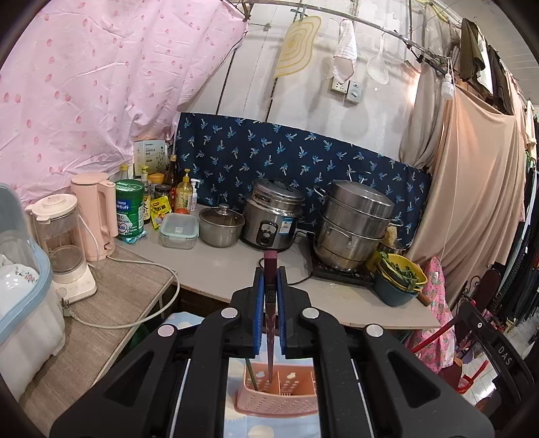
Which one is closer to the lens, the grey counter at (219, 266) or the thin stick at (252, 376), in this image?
the thin stick
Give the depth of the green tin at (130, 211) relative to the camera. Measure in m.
0.592 metres
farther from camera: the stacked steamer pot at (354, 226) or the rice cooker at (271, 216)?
the rice cooker
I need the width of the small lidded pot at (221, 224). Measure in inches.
6.9 inches
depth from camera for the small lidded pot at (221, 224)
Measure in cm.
76.6 centimetres
